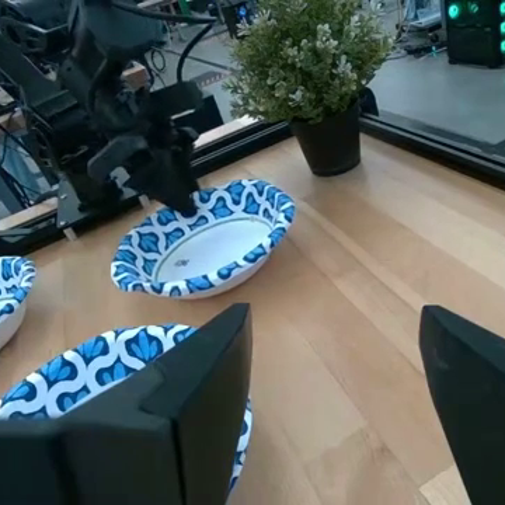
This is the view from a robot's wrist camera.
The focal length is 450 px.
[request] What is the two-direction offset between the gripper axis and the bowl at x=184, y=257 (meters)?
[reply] Move the gripper 0.137 m left and 0.121 m down.
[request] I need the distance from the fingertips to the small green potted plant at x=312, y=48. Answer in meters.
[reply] Roughly 0.398 m.
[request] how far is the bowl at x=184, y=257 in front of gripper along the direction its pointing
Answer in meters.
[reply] Around 0.363 m to go.
